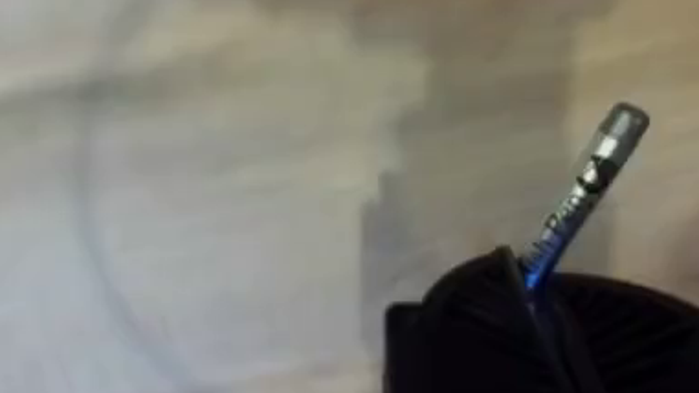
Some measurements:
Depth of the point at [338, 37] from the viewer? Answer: 28.0 cm
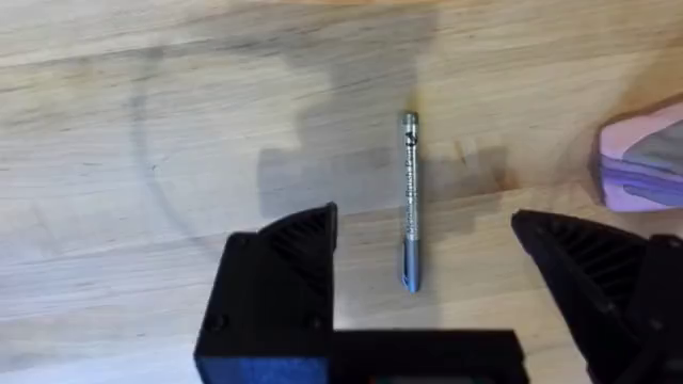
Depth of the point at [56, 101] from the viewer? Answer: 26.9 cm
